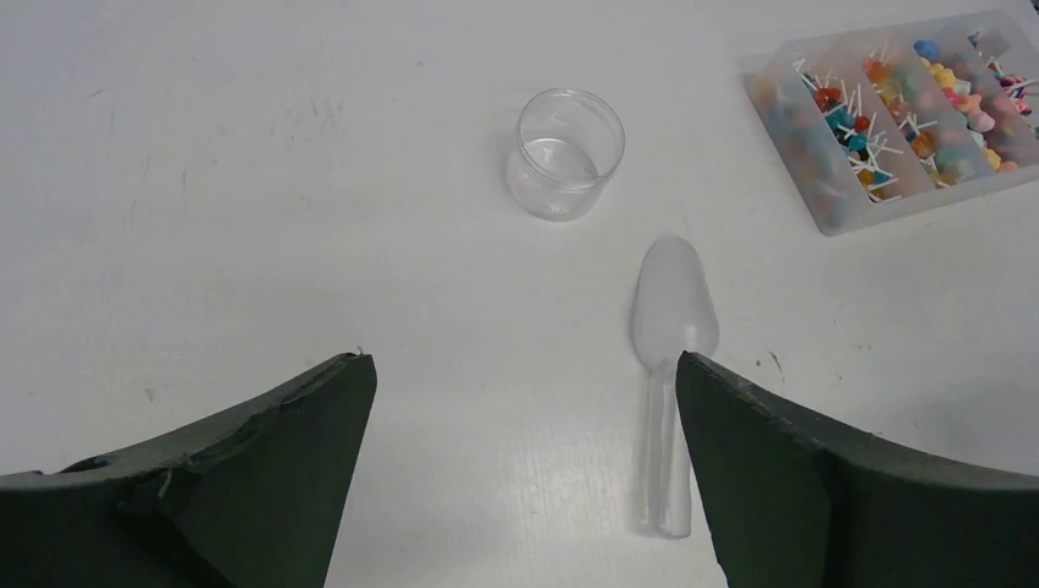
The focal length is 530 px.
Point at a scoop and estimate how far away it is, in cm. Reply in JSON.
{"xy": [673, 312], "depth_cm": 41.4}
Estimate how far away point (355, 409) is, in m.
0.136
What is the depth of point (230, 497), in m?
0.080
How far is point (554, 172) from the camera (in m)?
0.455
